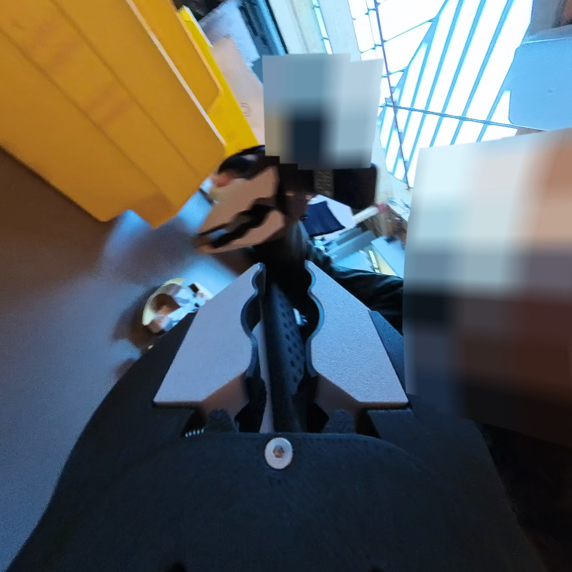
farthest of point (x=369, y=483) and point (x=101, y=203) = Point (x=101, y=203).
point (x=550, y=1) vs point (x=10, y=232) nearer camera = Point (x=10, y=232).
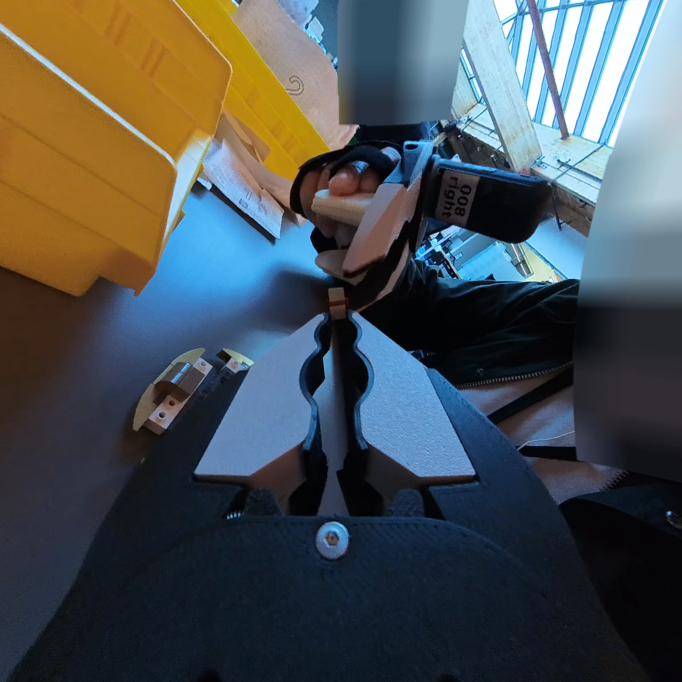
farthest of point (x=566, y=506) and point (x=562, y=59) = Point (x=562, y=59).
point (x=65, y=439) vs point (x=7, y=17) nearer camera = Point (x=65, y=439).
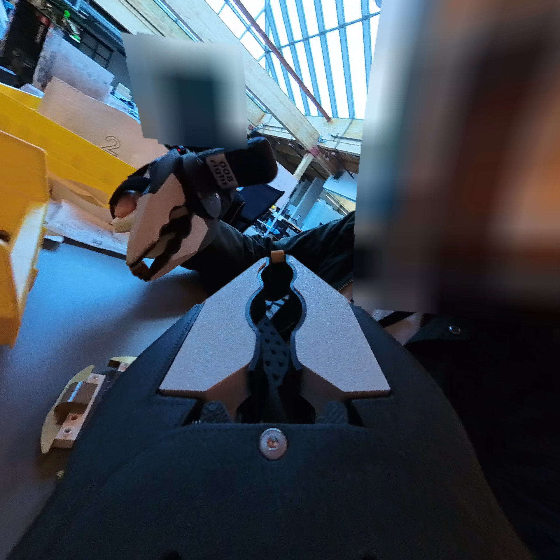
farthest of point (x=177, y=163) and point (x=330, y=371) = Point (x=177, y=163).
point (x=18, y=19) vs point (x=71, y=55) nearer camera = Point (x=18, y=19).
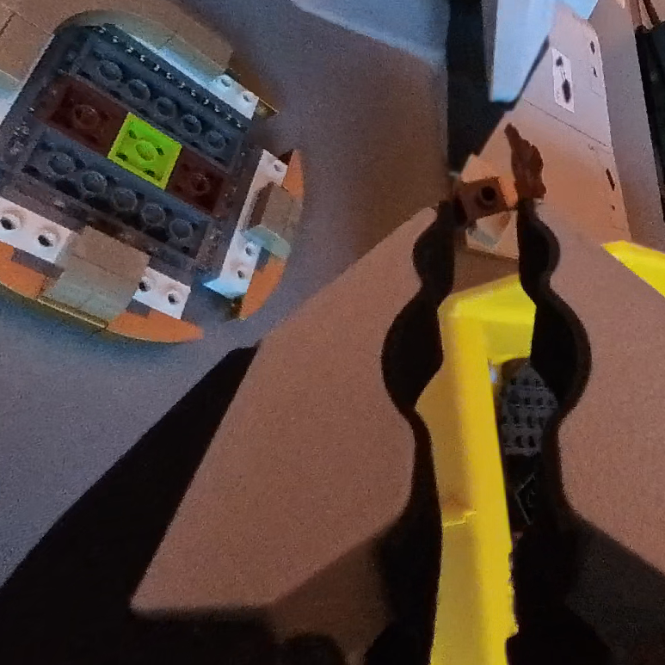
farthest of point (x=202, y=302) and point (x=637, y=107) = Point (x=637, y=107).
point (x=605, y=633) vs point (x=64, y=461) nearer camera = Point (x=605, y=633).
